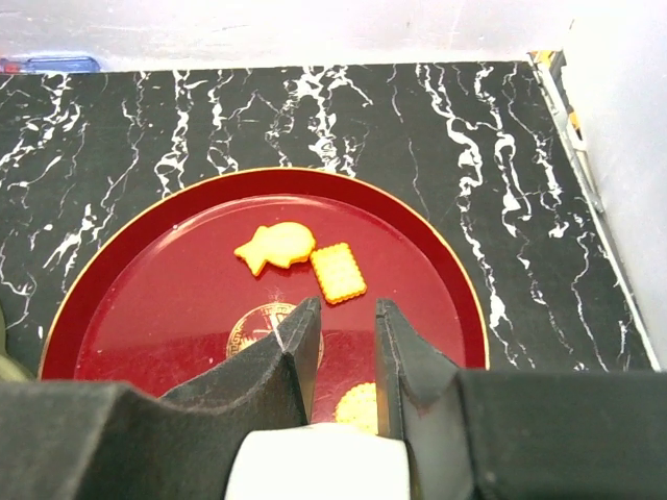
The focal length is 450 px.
Relative to the camera, the spot at 143,260 sits at a depth of 38 cm.
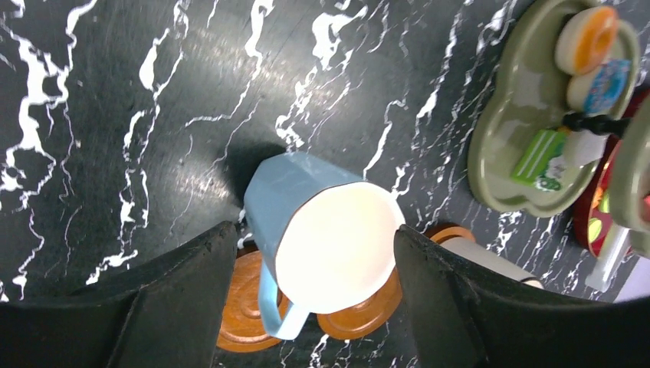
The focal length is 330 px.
Relative to the camera, the spot at 175,29 sits at a depth of 21 cm.
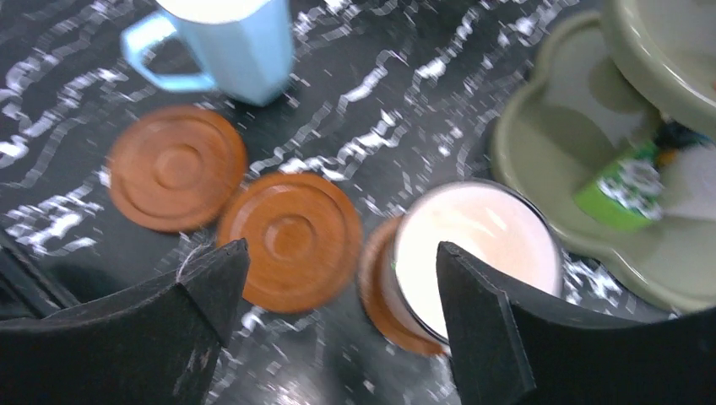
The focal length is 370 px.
Relative to the camera, the spot at 338,272 sits at a depth of 27 cm.
